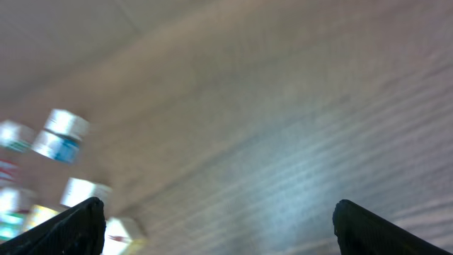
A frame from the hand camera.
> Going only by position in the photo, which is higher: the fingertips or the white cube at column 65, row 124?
the white cube at column 65, row 124
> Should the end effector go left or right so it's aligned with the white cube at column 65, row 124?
left
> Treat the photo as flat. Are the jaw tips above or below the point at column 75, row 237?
above
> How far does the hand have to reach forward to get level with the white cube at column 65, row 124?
8.9 inches
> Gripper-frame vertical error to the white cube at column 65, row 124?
down: 2.4 inches
